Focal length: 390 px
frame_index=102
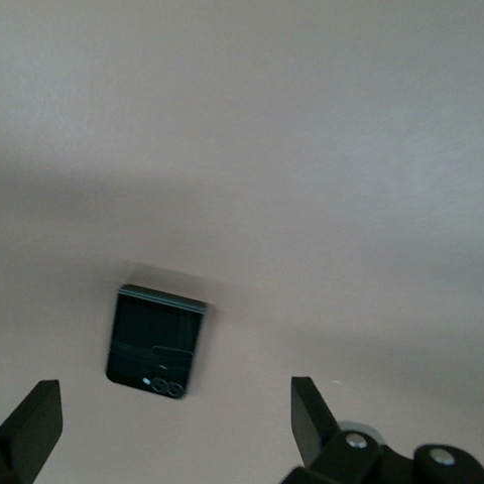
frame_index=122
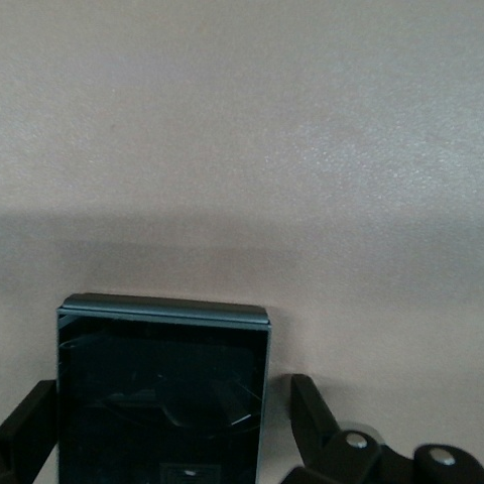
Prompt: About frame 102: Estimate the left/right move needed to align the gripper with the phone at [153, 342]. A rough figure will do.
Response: About 0.03 m to the left.

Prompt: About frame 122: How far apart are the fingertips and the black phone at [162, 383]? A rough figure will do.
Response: It's 0.04 m.

